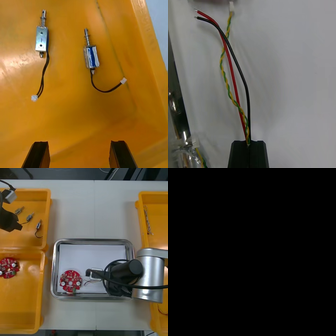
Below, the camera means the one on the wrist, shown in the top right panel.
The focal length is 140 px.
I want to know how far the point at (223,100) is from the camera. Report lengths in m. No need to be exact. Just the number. 0.12
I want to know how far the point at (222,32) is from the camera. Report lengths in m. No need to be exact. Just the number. 0.10
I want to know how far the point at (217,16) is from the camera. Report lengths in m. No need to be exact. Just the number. 0.10
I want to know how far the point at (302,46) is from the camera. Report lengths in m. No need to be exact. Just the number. 0.11
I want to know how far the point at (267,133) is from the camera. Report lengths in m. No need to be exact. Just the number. 0.12
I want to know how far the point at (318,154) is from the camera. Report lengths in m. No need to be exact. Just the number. 0.13
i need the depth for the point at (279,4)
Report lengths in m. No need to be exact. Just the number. 0.10
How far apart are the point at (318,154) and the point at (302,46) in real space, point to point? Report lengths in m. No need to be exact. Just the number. 0.10
